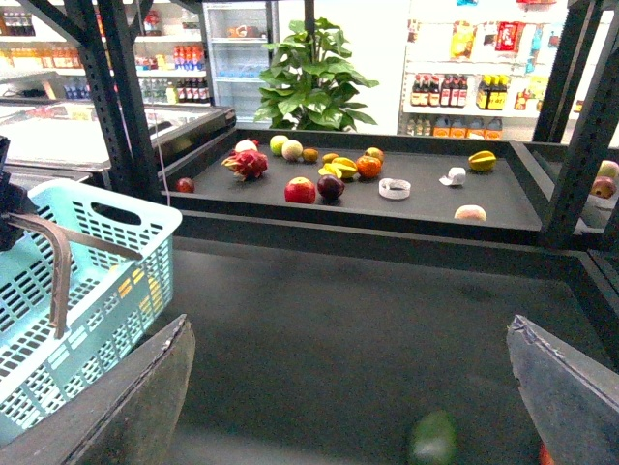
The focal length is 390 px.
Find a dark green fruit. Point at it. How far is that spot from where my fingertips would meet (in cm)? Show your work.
Where the fingertips would meet: at (340, 324), depth ~ 10.0 cm
Dark green fruit: at (432, 439), depth ~ 47.7 cm
Forward = object depth - fingertip depth = 47.7 - 10.0 = 37.7 cm
Right of the fingertips ~ 14.6 cm
Down from the fingertips ~ 23.0 cm
Straight-line distance = sqrt(forward**2 + right**2 + down**2) = sqrt(37.7**2 + 14.6**2 + 23.0**2) = 46.5 cm
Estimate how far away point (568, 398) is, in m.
0.08
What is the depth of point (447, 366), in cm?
63.3
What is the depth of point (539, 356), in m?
0.09
